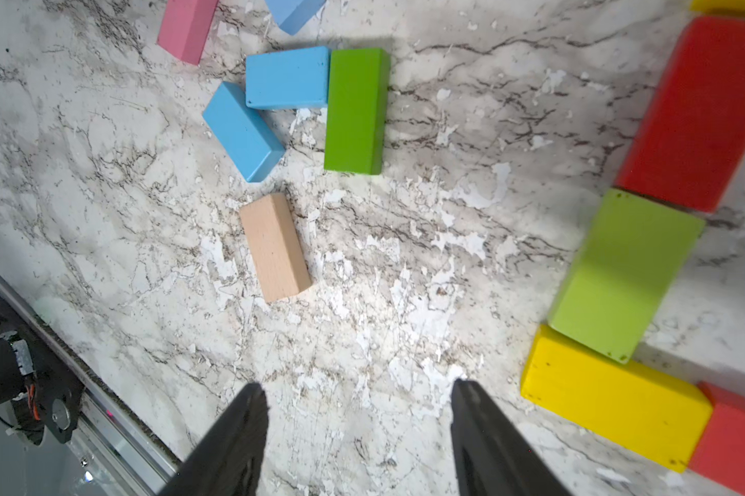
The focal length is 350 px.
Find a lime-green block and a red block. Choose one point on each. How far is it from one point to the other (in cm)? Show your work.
Lime-green block: pixel (623, 271), depth: about 13.8 cm
Red block: pixel (709, 110), depth: about 12.3 cm
Gap in the image plane: about 5.9 cm
Depth gap = 13.8 - 12.3 = 1.5 cm
Total distance = sqrt(gap in the image plane^2 + depth gap^2) = sqrt(5.9^2 + 1.5^2) = 6.1 cm
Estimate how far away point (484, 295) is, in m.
0.176
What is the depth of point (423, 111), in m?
0.181
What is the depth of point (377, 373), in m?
0.206
